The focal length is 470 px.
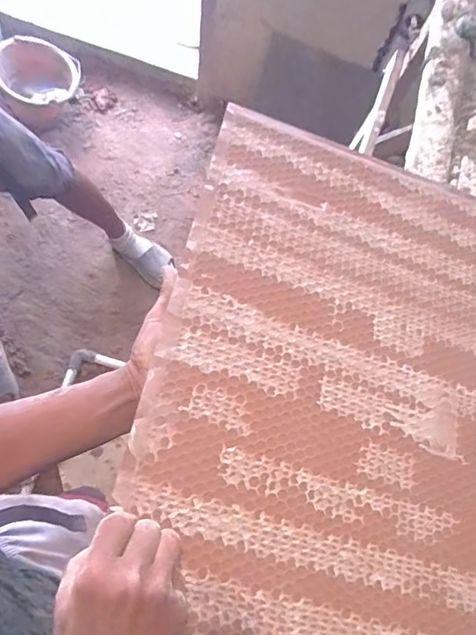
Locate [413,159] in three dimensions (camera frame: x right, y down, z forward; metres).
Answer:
(0.237, -0.209, 0.646)

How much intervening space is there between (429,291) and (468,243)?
0.309ft

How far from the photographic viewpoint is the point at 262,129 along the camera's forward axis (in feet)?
1.83

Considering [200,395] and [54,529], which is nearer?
[200,395]

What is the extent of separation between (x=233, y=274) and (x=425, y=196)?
0.27 m

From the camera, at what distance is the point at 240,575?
370 millimetres

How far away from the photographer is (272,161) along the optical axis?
0.54m

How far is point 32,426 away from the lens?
1.321 feet

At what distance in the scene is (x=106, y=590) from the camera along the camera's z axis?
0.28 meters

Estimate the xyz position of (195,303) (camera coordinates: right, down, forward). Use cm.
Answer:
(-3.9, -1.1, 45.7)

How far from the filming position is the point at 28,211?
1.10 meters

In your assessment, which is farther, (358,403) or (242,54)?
(242,54)

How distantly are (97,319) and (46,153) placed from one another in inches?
21.72

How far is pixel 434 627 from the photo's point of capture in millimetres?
384

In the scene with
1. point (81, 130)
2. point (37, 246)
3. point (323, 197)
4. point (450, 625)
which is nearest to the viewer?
point (450, 625)

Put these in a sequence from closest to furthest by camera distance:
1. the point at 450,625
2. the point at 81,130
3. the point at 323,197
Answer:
the point at 450,625 < the point at 323,197 < the point at 81,130

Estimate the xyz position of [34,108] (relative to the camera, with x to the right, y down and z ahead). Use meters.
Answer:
(-0.664, -0.677, 1.670)

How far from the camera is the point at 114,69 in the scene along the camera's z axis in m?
1.82

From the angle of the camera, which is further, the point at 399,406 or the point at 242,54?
the point at 242,54

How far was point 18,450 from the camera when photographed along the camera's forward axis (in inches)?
15.79

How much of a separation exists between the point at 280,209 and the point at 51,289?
118.4 cm

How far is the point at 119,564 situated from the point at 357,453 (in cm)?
23.7

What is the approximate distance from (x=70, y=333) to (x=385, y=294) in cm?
118.3
